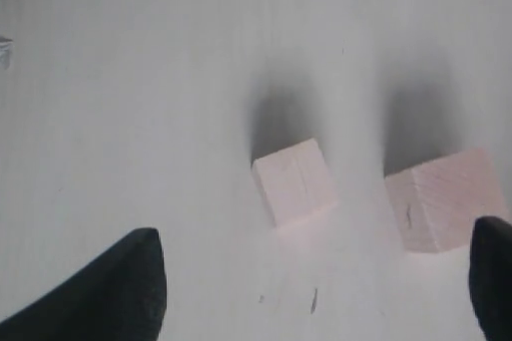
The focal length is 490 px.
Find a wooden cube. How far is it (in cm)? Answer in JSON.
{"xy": [440, 195], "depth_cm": 27.9}
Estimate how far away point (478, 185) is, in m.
0.284
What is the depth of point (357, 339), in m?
0.300
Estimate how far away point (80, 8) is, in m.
0.324
